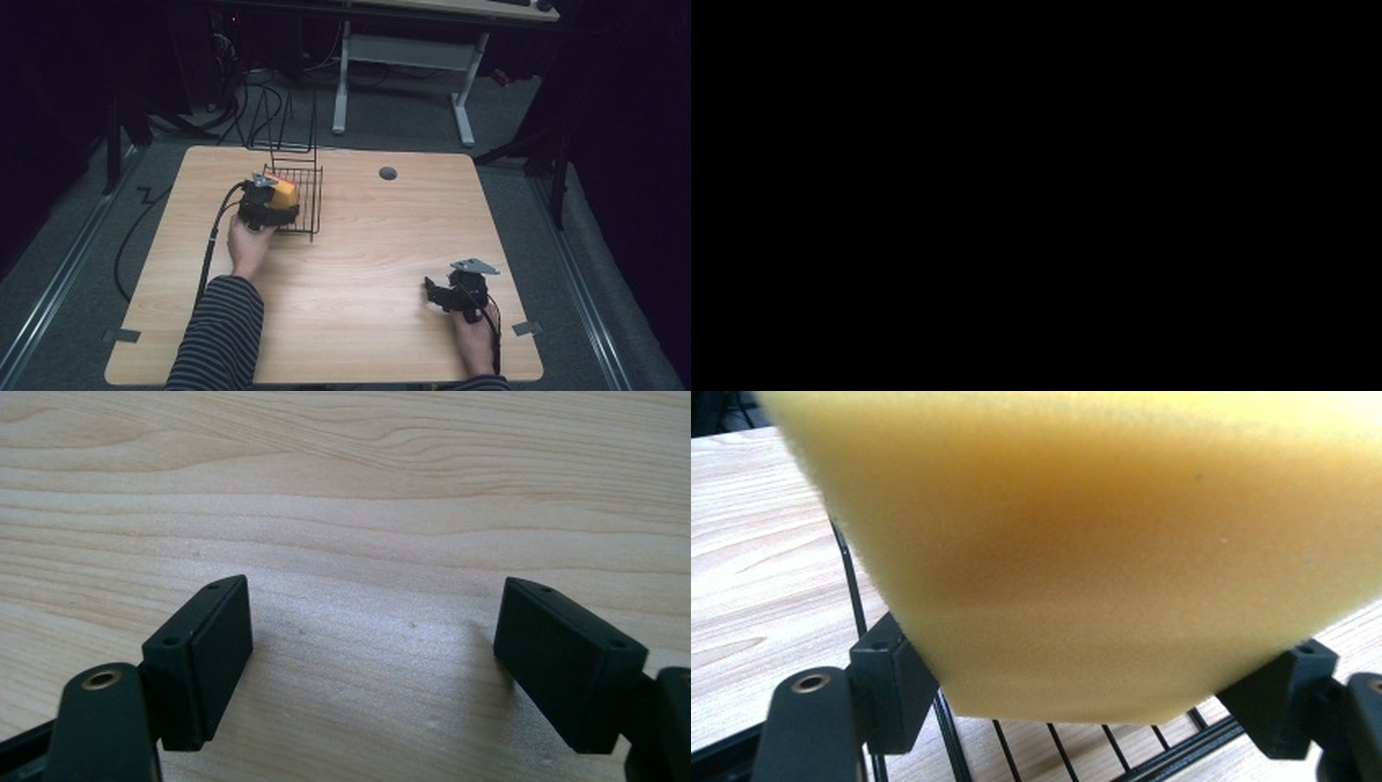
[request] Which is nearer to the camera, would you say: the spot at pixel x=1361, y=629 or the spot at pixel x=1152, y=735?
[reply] Checking the spot at pixel x=1361, y=629 against the spot at pixel x=1152, y=735, the one with less depth is the spot at pixel x=1152, y=735.
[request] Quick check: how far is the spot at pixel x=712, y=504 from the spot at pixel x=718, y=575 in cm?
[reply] The distance from the spot at pixel x=712, y=504 to the spot at pixel x=718, y=575 is 5.8 centimeters.
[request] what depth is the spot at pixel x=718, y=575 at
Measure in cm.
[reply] Measured from the camera, the spot at pixel x=718, y=575 is 18.8 centimeters away.
